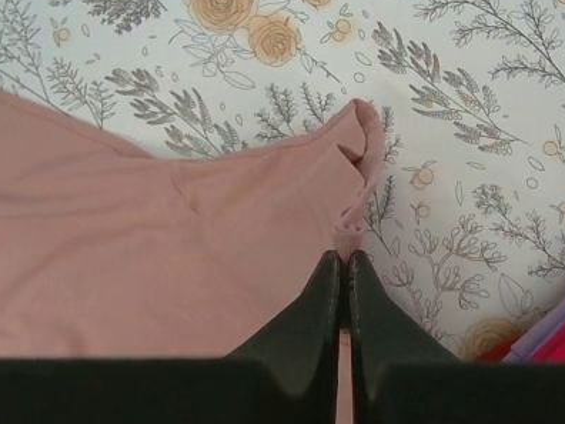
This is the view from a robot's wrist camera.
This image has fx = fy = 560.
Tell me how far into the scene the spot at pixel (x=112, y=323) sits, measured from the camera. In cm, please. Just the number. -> 34
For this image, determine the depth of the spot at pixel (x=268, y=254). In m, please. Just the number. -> 0.32
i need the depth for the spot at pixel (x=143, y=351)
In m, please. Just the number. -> 0.34
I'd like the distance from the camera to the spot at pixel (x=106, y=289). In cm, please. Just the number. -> 34
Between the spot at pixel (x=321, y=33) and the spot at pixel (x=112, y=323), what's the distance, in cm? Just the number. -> 21
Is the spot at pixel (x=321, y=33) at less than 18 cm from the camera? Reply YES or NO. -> NO
